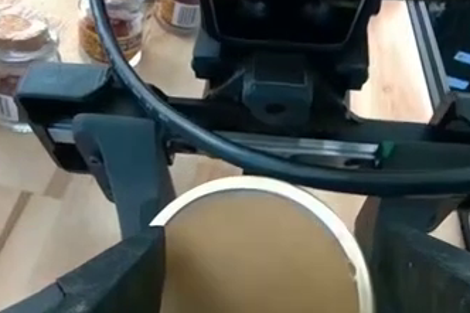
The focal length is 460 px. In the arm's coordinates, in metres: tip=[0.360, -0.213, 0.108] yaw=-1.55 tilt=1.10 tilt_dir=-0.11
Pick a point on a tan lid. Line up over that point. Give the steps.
Tan lid: pixel (258, 291)
Where the gripper would land: (268, 246)
Error right in the image ≈ -0.001 m
Error up in the image ≈ -0.009 m
Image right, in the arm's axes = (cos(yaw), sin(yaw)) = (cos(-1.55), sin(-1.55)) = (0.021, -1.000)
Image up, in the arm's axes = (-sin(yaw), cos(yaw)) = (1.000, 0.021)
Move = error right * image right + error up * image up = -0.001 * (0.021, -1.000) + (-0.009) * (1.000, 0.021) = (-0.009, 0.001) m
Target = tip + move = (0.360, -0.213) + (-0.009, 0.001) = (0.351, -0.212) m
Length of the move = sqrt((-0.009)^2 + 0.001^2) = 0.009 m
Lined up already (within 0.02 m)? 0.009 < 0.02, so yes
